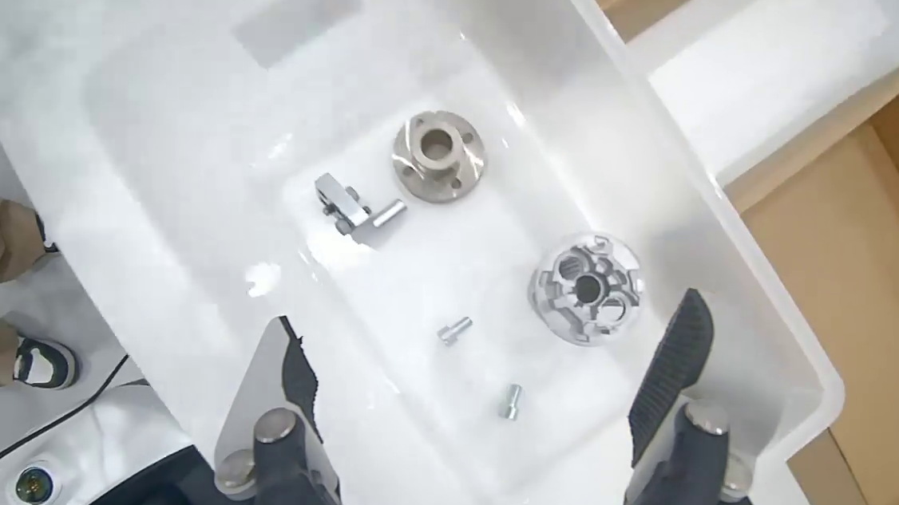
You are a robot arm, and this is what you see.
Q: Is it the toothed round hub or the pin that's farther from the camera?
A: pin
Q: 30 millimetres wide hole, the round flange pass or not
A: No
